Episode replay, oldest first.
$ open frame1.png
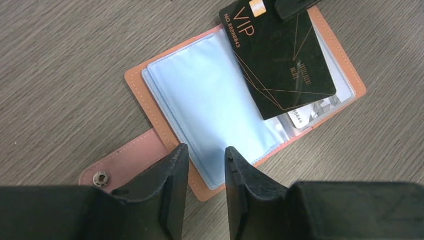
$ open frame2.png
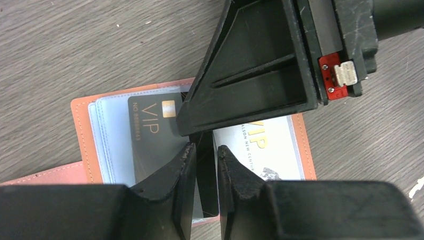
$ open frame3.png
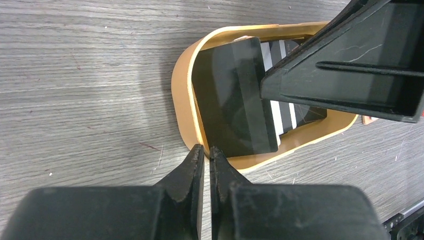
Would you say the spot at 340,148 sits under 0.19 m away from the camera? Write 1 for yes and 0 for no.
0

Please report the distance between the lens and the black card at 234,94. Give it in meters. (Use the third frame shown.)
0.155

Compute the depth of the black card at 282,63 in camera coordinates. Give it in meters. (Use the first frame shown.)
0.157

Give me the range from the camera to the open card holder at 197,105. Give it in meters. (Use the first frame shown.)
0.162

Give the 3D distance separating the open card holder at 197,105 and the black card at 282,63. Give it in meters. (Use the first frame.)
0.065

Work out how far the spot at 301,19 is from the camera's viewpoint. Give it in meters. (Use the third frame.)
0.244

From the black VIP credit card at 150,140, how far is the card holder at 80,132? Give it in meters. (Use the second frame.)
0.047

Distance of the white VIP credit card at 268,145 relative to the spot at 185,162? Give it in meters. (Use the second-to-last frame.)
0.078

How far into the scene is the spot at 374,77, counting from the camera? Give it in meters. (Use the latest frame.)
0.124

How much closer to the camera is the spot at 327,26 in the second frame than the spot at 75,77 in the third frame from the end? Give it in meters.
0.058

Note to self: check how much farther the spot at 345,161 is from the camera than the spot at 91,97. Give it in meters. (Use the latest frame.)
0.147

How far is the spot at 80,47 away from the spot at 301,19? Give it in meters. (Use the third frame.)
0.213

